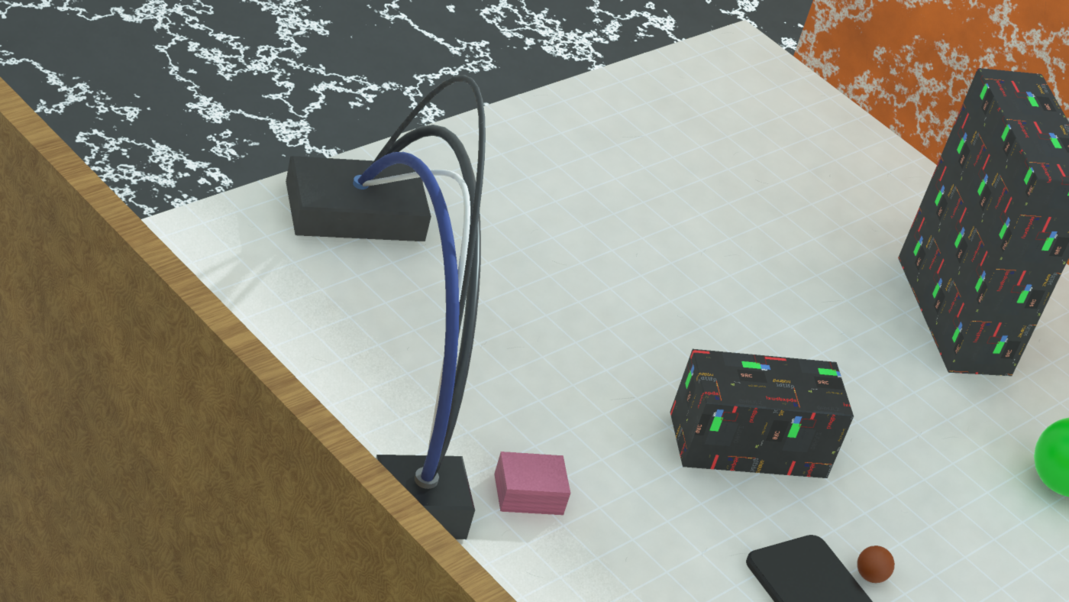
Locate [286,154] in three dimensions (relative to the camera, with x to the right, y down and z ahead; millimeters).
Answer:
(-339, -200, 3016)

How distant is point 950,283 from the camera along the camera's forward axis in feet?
6.373

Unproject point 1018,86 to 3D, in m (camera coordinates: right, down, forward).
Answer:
(0.419, -0.185, 1.906)

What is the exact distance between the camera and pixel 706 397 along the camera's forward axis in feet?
5.666

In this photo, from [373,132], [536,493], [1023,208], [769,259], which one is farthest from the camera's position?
[373,132]

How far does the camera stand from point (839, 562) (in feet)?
5.615

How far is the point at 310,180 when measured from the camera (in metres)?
1.892

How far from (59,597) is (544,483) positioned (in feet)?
1.215

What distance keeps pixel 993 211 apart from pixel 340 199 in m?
0.556

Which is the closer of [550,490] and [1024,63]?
[550,490]

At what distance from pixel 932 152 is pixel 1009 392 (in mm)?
484

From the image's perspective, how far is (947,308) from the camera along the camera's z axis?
6.383ft

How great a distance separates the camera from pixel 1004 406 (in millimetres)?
1918

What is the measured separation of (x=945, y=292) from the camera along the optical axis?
1.950 metres

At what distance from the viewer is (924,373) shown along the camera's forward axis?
1929 millimetres

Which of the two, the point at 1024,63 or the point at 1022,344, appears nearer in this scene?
the point at 1022,344

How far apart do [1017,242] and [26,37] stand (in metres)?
1.703
